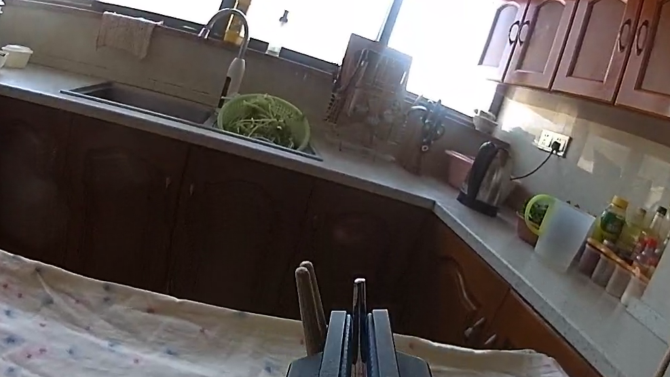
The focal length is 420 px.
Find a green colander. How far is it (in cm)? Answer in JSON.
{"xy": [255, 115], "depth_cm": 134.1}
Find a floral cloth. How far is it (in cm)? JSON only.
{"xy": [28, 370], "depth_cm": 25.3}
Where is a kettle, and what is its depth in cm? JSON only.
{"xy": [489, 177], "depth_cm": 132.2}
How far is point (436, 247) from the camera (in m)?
1.16
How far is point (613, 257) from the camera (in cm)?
94.2
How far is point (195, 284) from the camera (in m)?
1.17
